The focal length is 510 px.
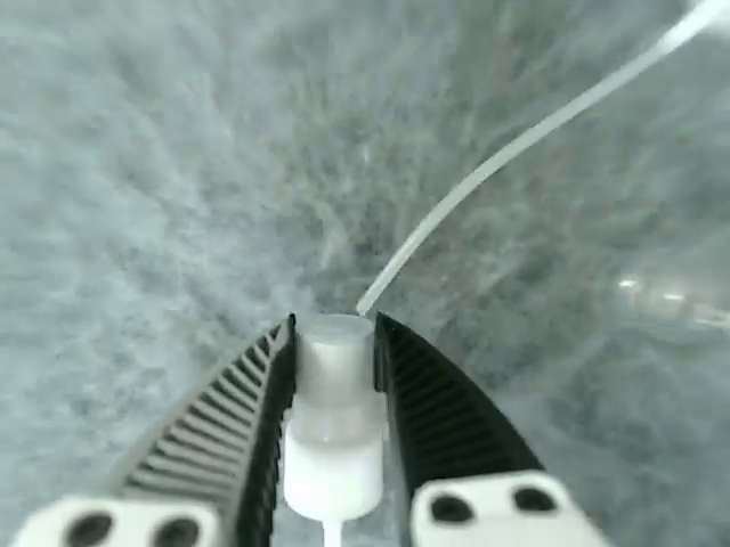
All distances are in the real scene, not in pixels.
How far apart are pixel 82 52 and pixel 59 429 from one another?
9.9 cm

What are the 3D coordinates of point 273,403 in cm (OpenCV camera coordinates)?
(-1.8, 2.5, 10.2)

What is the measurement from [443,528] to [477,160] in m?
0.08

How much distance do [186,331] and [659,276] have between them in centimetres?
12.0

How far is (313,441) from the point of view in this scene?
0.12 metres

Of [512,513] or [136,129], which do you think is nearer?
[512,513]

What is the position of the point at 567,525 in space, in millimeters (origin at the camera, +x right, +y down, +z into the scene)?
(27, 33, 70)

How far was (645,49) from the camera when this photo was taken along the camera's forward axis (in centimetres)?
11.2

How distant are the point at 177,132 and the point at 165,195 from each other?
0.050 ft

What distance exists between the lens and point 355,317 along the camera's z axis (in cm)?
12.9

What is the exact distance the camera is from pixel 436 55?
4.46 inches

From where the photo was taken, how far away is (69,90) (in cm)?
11.7

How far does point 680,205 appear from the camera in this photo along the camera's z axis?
0.12m

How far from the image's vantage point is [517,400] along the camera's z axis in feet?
0.45

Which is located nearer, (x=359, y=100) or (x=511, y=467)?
(x=511, y=467)

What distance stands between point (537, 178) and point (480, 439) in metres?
0.06

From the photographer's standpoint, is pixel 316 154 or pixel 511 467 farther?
pixel 316 154

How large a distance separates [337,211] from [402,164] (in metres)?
0.02

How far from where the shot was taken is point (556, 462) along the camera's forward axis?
5.63 inches

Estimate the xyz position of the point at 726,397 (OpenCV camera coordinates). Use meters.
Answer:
(0.096, 0.032, 0.137)

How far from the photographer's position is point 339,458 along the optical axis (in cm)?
12.4
